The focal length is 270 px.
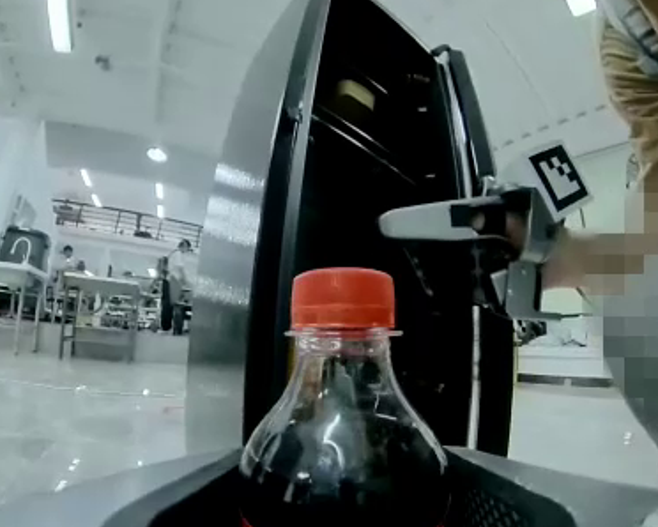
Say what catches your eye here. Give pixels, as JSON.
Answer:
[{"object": "red cap", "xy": [345, 297]}]

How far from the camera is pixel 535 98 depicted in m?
2.337

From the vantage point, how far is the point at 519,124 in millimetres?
2808

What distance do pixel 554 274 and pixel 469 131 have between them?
393mm

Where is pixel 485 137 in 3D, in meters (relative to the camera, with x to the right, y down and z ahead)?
(0.293, -0.254, 0.458)

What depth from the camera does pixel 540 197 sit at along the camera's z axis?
6.75 inches

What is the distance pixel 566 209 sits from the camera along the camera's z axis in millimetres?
167

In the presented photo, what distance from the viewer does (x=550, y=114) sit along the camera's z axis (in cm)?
245.2

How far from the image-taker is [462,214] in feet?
0.631

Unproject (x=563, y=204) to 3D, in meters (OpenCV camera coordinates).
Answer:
(0.180, -0.054, 0.168)

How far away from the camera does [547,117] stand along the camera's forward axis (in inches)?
99.39

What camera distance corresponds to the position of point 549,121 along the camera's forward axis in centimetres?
257.2
